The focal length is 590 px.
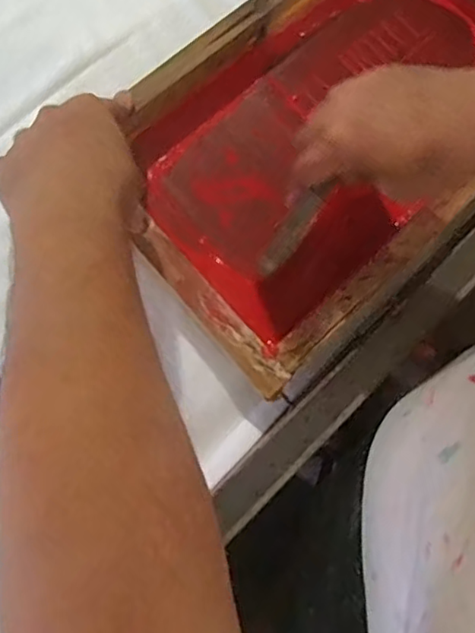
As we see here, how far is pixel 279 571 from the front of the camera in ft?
1.59

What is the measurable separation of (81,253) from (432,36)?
426mm

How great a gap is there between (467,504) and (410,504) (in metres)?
0.05

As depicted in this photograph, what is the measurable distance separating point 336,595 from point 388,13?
49.9cm

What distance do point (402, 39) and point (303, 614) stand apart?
0.49 metres

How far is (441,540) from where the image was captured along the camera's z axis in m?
0.33

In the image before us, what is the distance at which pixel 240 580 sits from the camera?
47.3cm

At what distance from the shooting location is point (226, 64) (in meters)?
0.50

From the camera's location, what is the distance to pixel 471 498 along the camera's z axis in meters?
0.33

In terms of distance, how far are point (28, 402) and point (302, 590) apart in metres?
0.31

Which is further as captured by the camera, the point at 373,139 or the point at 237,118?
the point at 237,118

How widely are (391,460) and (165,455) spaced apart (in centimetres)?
22.0

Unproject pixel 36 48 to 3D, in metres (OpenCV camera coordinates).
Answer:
(-0.193, -0.257, 0.527)

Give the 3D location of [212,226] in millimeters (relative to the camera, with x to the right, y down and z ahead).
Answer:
(-22, -81, 505)

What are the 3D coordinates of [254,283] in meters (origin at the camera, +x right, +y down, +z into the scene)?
(0.015, -0.032, 0.502)

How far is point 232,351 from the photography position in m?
0.46

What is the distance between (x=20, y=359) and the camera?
0.27 meters

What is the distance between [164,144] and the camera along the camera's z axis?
505 mm

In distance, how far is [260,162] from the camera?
517 millimetres
